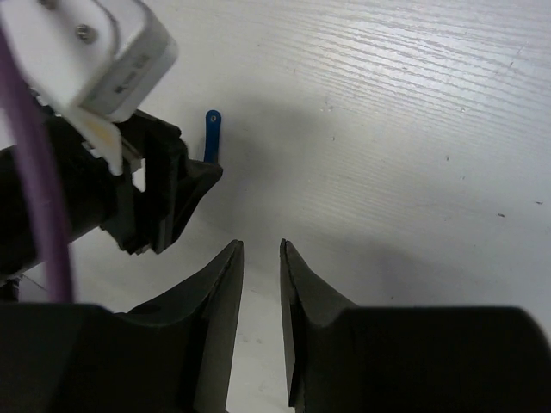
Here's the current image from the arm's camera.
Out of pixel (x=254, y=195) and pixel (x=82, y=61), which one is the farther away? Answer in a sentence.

Pixel (x=254, y=195), it's more distant.

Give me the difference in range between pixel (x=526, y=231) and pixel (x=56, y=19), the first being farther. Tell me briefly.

Looks like 0.108 metres.

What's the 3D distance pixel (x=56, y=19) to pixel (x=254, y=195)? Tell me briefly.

approx 0.202 metres

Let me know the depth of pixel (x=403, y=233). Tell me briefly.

Looks like 0.254 metres.

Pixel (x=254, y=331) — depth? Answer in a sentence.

It's roughly 0.332 metres from the lens.

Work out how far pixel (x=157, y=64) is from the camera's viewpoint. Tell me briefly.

About 0.136 metres.

